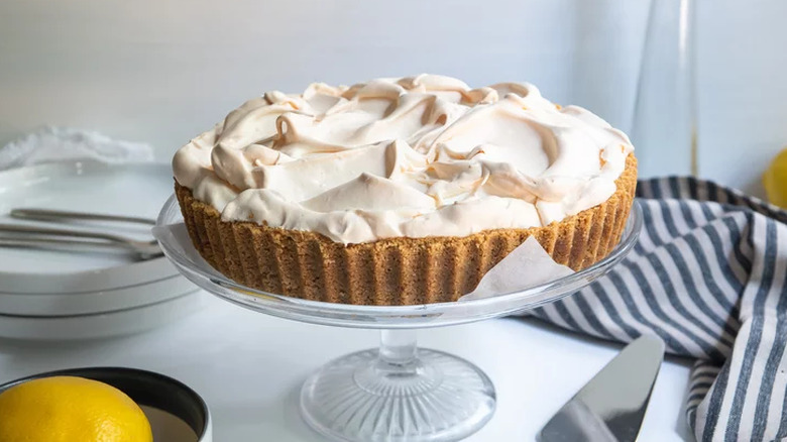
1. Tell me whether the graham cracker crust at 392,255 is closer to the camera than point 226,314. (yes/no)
yes
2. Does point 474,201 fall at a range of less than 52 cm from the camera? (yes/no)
no
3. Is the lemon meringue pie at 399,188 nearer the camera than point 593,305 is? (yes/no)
yes
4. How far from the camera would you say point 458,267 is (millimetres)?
Roughly 709 mm from the viewpoint.
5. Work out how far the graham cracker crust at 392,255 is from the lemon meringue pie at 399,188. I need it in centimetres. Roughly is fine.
Close to 4 cm.
